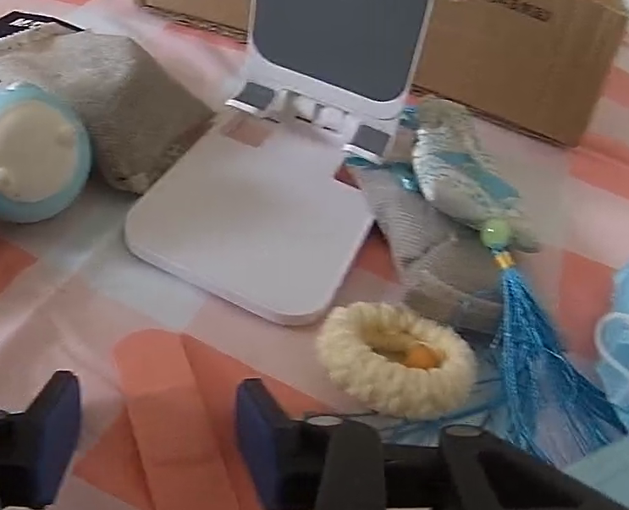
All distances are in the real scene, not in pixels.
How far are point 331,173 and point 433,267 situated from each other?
0.209 feet

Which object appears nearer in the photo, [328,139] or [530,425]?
[530,425]

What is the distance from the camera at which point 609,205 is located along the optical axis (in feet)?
0.897

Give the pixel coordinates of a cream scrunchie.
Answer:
(394,359)

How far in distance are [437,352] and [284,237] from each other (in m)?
0.065

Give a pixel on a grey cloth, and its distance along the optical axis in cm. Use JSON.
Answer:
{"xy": [114, 106], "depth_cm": 21.2}

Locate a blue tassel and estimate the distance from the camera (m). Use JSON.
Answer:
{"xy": [541, 370], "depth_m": 0.186}

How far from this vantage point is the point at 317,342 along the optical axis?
0.590 ft

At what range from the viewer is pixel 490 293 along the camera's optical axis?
19.2cm

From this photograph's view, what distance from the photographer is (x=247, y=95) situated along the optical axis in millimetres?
242

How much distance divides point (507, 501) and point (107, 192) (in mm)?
178

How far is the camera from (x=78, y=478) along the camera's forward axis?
0.142 metres

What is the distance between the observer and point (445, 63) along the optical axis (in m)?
0.290

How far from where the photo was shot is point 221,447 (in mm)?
157

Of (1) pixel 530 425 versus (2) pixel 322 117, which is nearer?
(1) pixel 530 425

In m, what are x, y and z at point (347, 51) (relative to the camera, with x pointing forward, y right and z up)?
(0.221, 0.014, 0.073)

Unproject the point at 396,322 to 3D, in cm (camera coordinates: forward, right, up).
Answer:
(18.8, 2.5, -2.0)

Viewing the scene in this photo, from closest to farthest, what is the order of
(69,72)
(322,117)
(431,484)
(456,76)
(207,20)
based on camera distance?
(431,484)
(69,72)
(322,117)
(456,76)
(207,20)

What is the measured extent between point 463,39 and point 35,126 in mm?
196

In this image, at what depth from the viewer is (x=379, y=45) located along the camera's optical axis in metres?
0.215
